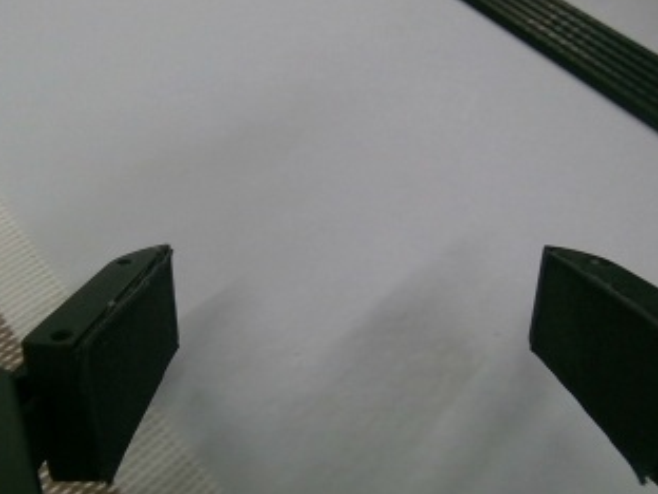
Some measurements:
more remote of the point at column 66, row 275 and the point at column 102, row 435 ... the point at column 66, row 275
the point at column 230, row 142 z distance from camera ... 13.6cm
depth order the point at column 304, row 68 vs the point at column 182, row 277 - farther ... the point at column 304, row 68
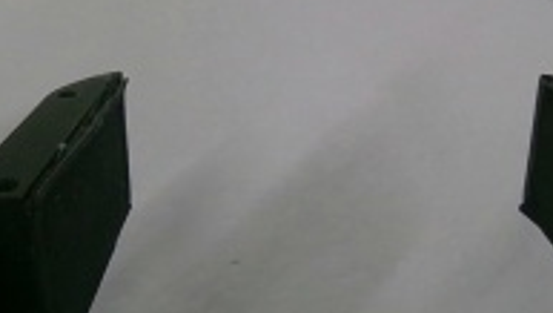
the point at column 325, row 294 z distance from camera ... 12.0cm
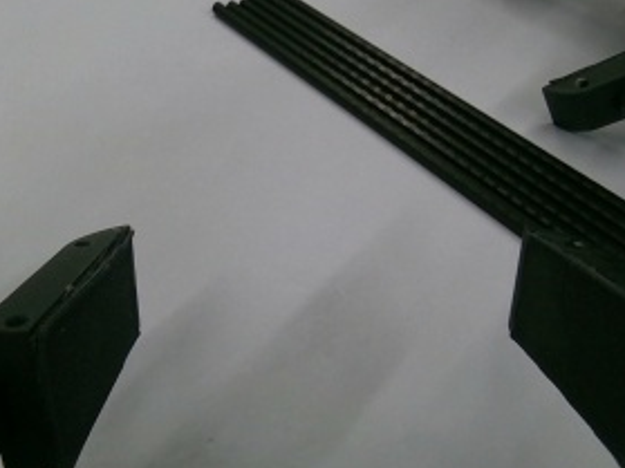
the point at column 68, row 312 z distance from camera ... 6.5cm
